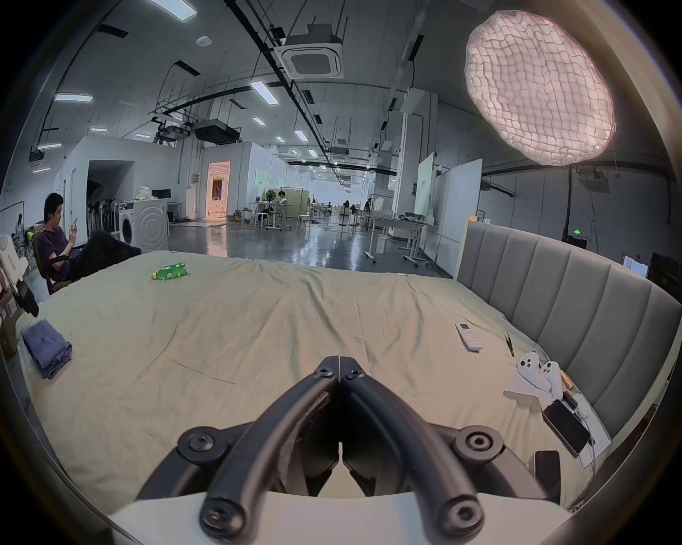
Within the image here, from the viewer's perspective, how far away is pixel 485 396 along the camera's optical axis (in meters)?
0.30

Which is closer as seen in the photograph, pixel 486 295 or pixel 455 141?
pixel 486 295

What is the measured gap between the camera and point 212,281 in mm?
691

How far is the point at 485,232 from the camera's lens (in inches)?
31.07

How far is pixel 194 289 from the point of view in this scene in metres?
0.60

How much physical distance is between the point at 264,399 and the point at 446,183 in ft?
12.86

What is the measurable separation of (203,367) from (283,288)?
1.430 ft

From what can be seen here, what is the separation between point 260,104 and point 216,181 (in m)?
3.18

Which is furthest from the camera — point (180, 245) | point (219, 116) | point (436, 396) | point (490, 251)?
point (219, 116)

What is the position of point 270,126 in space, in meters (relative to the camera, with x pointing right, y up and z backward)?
(-2.632, 5.493, -5.954)

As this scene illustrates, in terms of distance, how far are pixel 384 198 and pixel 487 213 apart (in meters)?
4.73

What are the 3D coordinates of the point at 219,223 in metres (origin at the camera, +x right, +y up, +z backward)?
(-3.880, 1.567, -5.559)

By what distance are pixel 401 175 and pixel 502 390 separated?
5.92m

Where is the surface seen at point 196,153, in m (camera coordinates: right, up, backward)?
(-5.177, 4.256, -5.145)

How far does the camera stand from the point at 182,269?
2.300 feet

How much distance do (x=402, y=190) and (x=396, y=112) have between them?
2896 millimetres

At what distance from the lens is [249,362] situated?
1.177 feet

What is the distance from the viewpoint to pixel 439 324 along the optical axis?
22.92 inches

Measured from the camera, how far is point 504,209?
659.5 centimetres

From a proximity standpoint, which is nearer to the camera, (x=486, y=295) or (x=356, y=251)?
(x=486, y=295)

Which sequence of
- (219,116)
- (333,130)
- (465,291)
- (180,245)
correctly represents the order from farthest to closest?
(333,130)
(219,116)
(180,245)
(465,291)

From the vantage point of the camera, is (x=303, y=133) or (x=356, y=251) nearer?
(x=356, y=251)

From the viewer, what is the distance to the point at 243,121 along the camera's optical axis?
536.8 centimetres
